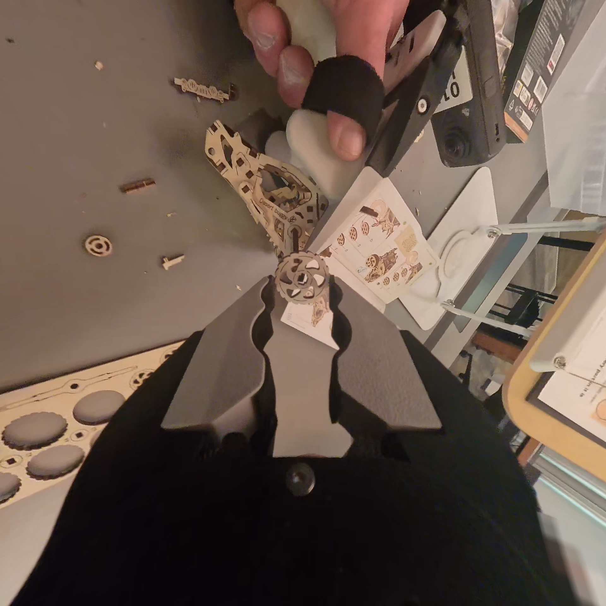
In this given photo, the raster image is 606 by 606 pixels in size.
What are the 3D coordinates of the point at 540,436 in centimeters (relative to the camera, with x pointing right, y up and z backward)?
(25.0, -14.0, -26.8)

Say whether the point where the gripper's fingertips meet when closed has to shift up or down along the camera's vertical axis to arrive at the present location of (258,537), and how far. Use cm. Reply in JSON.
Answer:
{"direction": "down", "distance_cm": 5.4}

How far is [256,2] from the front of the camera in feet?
0.41

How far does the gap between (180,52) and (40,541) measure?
0.38m

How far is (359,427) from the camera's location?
7.0cm

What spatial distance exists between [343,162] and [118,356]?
20.9 cm

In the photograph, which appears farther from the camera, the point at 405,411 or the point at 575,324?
the point at 575,324

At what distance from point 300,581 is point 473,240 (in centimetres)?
48.2

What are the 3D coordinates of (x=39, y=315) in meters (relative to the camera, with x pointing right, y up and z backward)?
(-0.165, -0.008, -0.159)

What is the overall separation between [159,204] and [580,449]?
0.45 metres

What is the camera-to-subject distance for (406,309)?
39.5 cm

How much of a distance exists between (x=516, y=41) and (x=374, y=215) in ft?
1.08

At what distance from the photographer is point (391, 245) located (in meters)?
0.28

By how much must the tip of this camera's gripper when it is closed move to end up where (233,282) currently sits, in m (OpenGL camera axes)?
(-0.061, 0.003, -0.070)

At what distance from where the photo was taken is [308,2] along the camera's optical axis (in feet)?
0.42

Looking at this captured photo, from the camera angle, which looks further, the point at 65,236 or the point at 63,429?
the point at 63,429

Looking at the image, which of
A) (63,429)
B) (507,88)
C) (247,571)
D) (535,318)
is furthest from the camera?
(535,318)

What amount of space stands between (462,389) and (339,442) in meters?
0.42

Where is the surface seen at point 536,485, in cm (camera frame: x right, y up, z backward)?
(281.6, -220.6, -307.2)

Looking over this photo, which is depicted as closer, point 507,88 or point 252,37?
point 252,37

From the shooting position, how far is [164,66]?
14.8cm

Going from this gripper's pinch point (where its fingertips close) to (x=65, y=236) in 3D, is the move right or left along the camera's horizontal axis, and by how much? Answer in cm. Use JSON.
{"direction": "left", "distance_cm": 14.3}

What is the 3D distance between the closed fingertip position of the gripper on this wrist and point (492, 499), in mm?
121

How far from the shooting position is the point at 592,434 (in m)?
0.26

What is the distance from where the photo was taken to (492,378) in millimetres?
3424

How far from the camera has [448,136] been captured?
0.20 metres

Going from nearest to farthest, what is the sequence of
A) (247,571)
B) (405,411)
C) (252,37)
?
(247,571)
(405,411)
(252,37)
